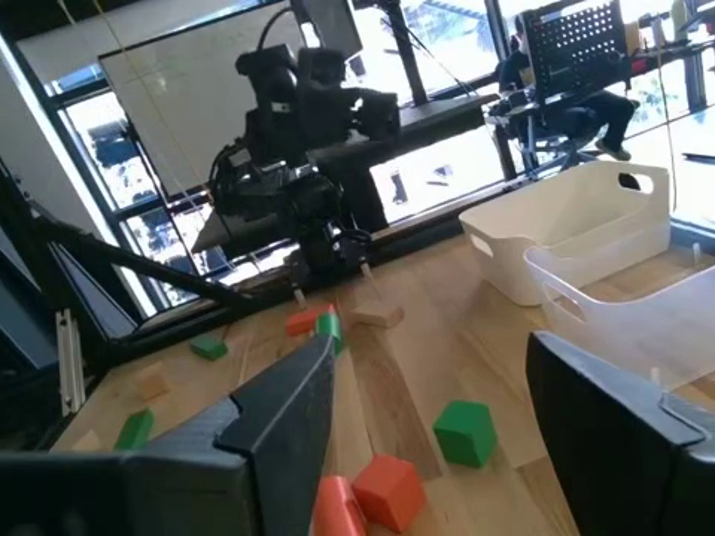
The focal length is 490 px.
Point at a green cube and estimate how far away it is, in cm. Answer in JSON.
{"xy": [466, 434], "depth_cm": 31.5}
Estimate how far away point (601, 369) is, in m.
0.085
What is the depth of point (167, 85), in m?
3.025
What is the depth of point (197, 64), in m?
3.011
